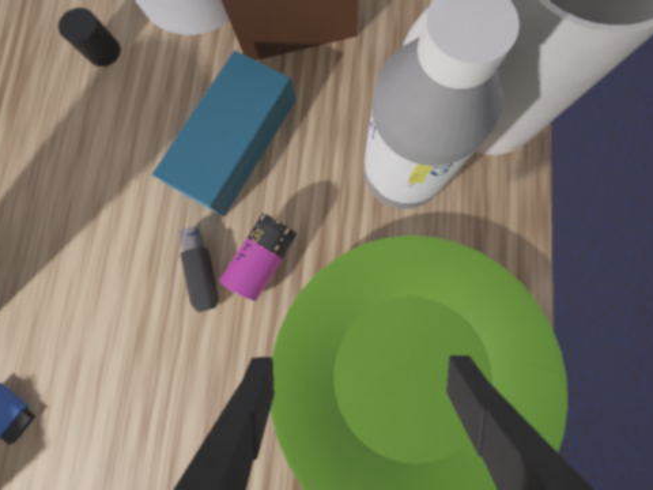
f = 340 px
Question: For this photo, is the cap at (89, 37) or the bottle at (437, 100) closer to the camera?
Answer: bottle

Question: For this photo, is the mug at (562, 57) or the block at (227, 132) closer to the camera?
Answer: mug

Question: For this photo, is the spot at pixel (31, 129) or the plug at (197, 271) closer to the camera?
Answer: plug at (197, 271)

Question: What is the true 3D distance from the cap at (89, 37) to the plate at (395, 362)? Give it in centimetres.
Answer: 29.5

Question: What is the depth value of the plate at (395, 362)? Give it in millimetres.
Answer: 210

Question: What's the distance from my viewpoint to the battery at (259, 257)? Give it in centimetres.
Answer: 20.4

